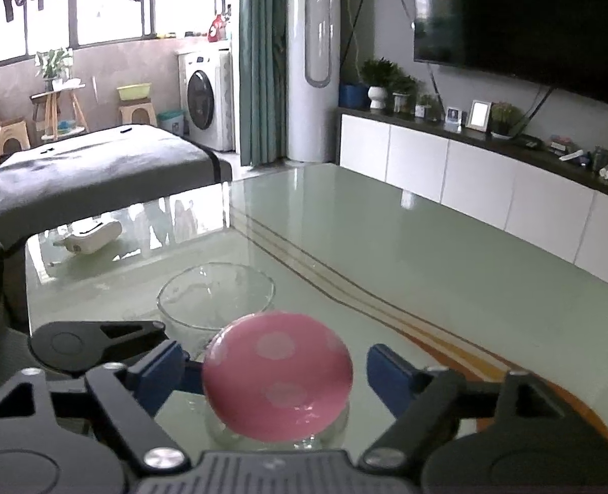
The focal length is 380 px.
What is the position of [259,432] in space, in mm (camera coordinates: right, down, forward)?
(-17, 72, 134)

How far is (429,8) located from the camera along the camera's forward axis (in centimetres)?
166.1

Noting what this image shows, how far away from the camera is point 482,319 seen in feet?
1.165

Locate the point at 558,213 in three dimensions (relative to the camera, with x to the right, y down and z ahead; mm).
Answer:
(1050, -150, 1294)

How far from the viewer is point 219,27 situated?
2574 millimetres

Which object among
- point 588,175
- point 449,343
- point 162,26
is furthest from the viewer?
point 162,26

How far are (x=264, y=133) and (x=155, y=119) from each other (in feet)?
3.915

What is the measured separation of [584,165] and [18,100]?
12.109 ft

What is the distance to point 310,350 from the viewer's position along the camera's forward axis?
0.485 ft

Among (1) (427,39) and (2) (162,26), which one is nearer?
(1) (427,39)

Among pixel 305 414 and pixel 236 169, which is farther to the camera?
pixel 236 169

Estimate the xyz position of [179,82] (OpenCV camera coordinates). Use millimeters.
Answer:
(-1097, -1507, 3058)

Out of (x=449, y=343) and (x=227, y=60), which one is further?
(x=227, y=60)

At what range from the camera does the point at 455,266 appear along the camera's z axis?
0.441 meters

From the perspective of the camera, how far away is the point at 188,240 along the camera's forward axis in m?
0.493

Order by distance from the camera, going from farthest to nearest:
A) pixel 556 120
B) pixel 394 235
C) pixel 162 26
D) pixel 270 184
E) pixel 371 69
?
pixel 162 26
pixel 371 69
pixel 556 120
pixel 270 184
pixel 394 235

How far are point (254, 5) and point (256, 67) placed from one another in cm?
41.6

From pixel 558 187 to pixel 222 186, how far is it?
4.364 ft

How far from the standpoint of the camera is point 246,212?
0.573 metres

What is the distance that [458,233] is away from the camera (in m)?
0.517

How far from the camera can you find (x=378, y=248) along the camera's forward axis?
473 mm

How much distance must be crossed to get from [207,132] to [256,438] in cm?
293.0

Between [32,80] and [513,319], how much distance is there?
10.893 ft
